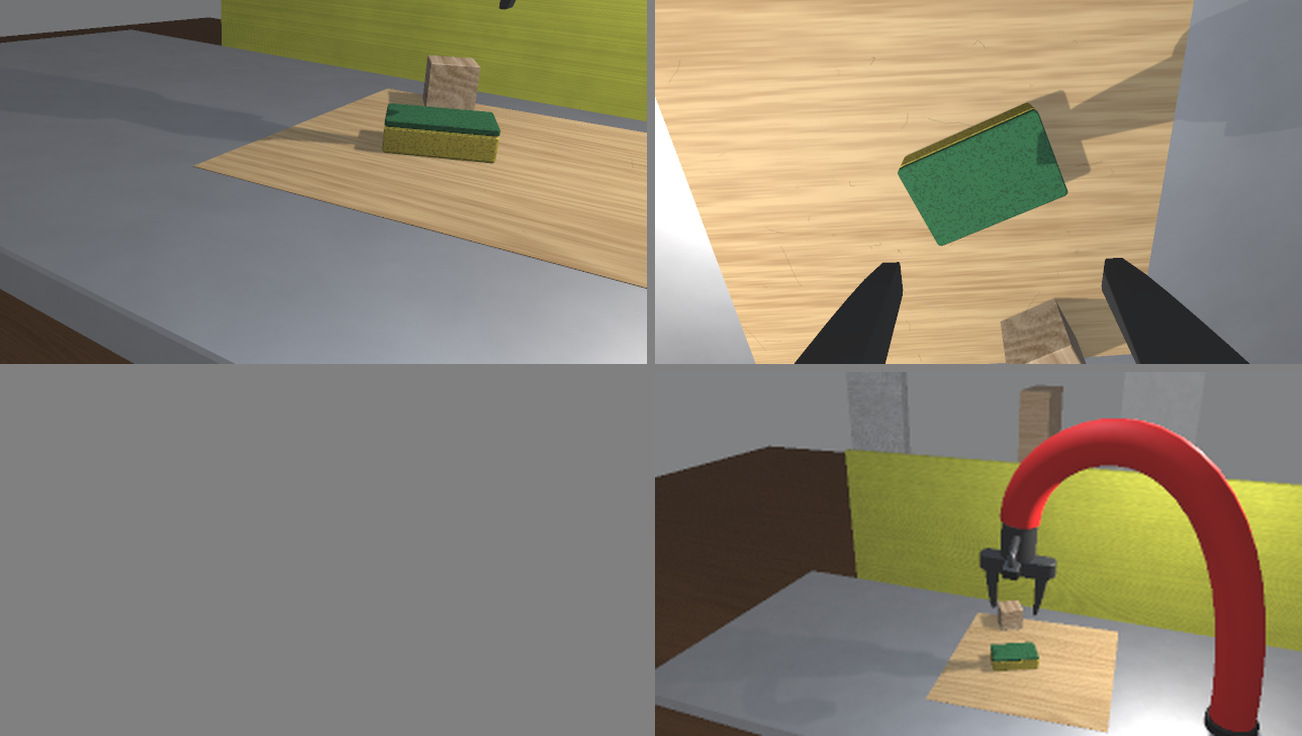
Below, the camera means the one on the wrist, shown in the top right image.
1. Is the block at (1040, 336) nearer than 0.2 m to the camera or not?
Nope.
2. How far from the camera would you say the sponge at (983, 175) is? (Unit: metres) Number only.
0.233
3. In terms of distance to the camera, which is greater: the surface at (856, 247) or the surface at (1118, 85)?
surface at (856, 247)
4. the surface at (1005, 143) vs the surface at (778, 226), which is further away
surface at (778, 226)
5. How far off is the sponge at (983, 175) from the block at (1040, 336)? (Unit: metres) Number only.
0.143
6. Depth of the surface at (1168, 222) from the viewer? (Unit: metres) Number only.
0.288
